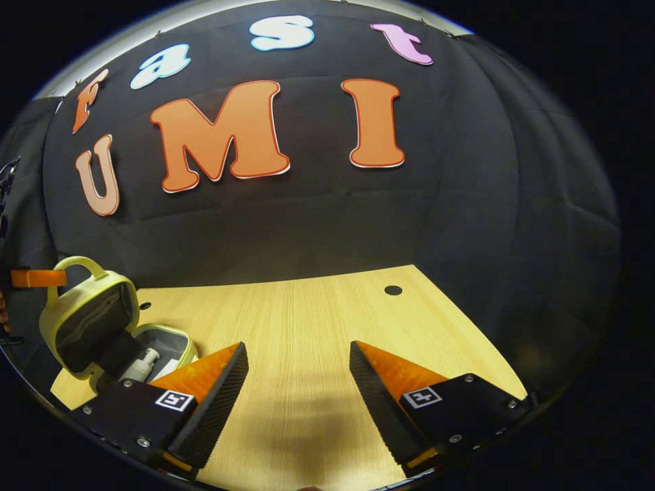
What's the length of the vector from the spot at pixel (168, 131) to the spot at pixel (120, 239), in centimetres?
approx. 46.0 cm

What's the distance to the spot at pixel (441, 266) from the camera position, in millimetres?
approx. 722 mm

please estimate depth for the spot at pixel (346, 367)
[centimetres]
approx. 37.4 cm

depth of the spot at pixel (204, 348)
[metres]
approx. 0.400 m

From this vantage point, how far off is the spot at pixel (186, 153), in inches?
approx. 16.9 in

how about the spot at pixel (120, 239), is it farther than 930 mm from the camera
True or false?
false

